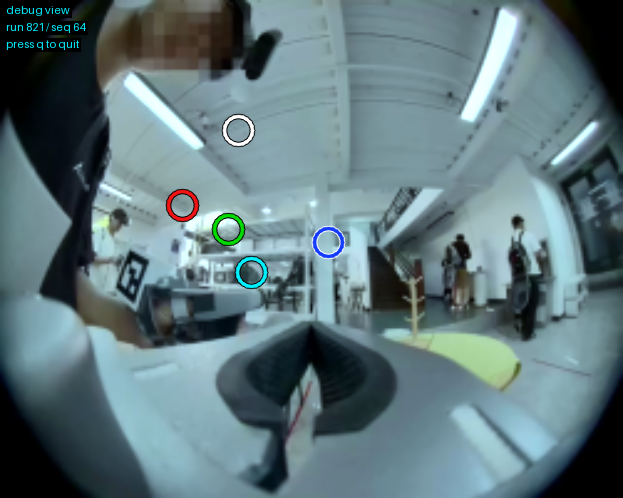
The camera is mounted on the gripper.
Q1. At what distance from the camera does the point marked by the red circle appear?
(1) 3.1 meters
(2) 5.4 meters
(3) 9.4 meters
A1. 1

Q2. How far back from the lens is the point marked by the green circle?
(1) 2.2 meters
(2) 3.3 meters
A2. 1

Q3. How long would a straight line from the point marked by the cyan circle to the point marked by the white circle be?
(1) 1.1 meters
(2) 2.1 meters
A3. 2

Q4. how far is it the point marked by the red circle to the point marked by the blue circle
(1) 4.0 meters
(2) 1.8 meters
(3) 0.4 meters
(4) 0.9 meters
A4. 1

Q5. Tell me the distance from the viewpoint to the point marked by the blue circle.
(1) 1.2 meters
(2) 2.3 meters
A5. 2

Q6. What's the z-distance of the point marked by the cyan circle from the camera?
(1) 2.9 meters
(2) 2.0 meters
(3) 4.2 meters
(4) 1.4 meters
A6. 2

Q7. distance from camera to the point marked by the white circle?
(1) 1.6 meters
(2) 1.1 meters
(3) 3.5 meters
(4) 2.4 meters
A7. 1

